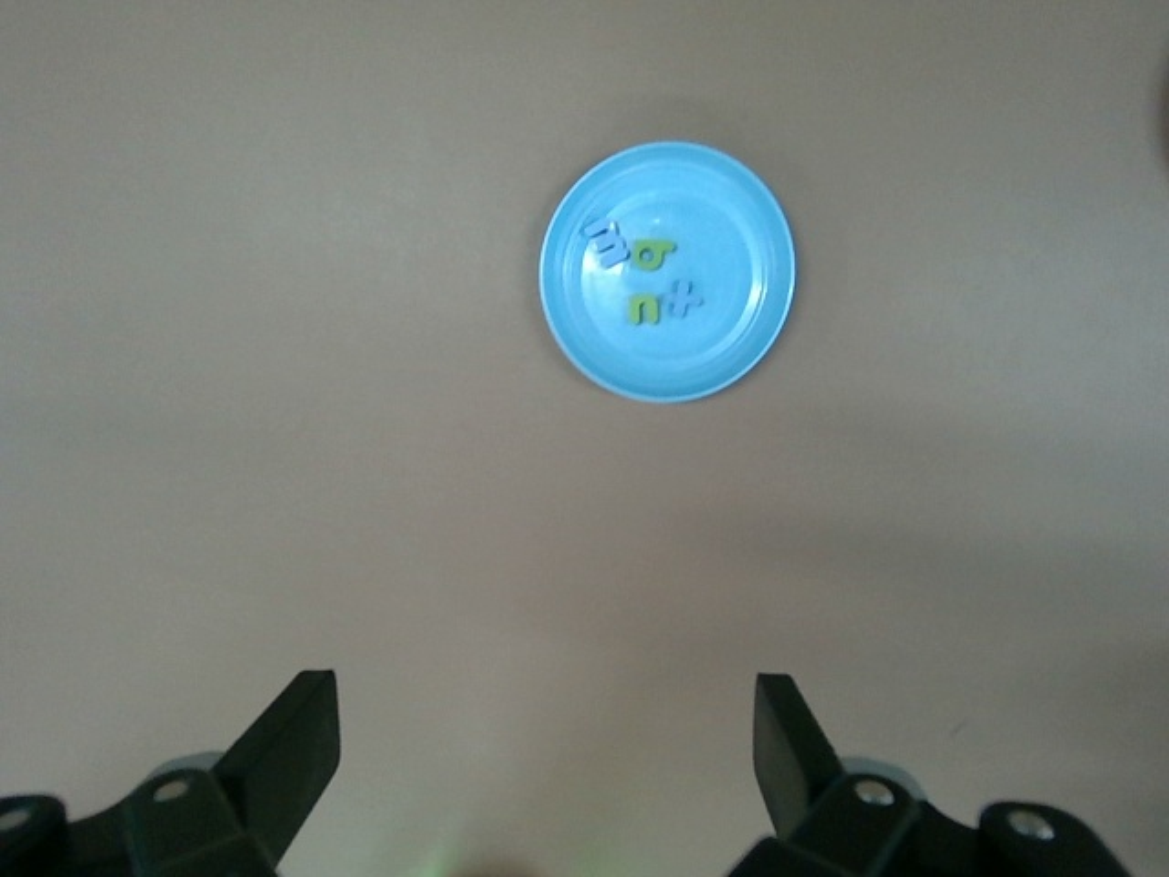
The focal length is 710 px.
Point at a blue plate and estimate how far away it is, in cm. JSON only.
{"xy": [705, 346], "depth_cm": 57.9}
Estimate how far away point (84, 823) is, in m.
0.10
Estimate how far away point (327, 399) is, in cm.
62.2
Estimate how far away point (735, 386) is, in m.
0.59
